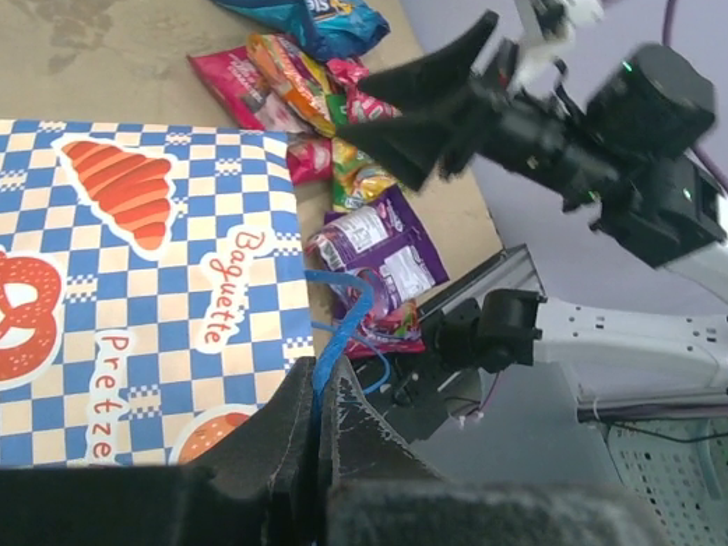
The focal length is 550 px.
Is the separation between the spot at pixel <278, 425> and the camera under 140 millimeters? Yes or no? Yes.
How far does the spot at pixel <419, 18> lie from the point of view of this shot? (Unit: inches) Depth: 35.1 inches.
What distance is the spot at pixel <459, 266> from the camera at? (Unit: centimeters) The camera is 81.4 centimeters from the spot at pixel <459, 266>.
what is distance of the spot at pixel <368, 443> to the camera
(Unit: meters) Estimated at 0.084 meters.
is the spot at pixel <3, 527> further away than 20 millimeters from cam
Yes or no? Yes.
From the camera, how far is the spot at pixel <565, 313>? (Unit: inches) Somewhere near 23.8 inches.
